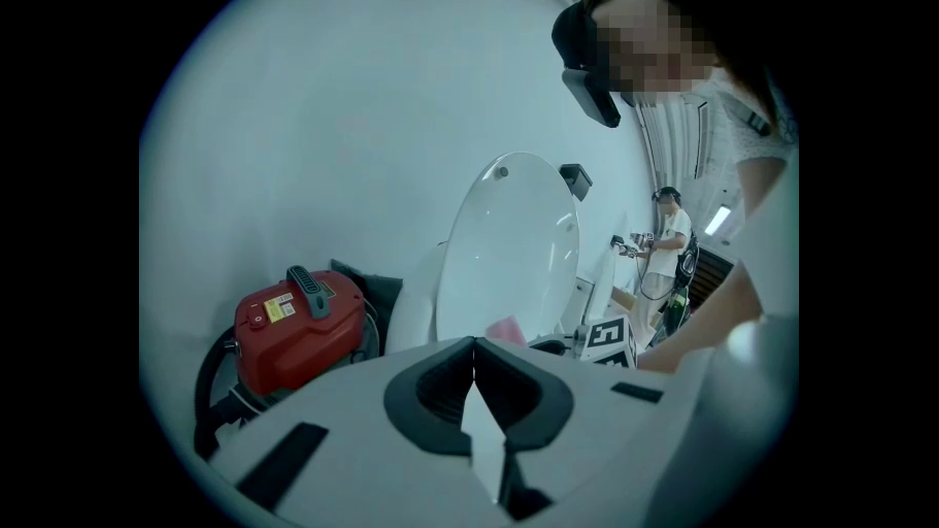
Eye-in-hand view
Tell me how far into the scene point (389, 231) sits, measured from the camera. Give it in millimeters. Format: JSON {"result_mm": 466}
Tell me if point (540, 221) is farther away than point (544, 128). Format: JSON {"result": false}
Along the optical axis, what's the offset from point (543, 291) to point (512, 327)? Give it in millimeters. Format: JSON {"result_mm": -68}
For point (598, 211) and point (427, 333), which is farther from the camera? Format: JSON {"result": "point (598, 211)"}
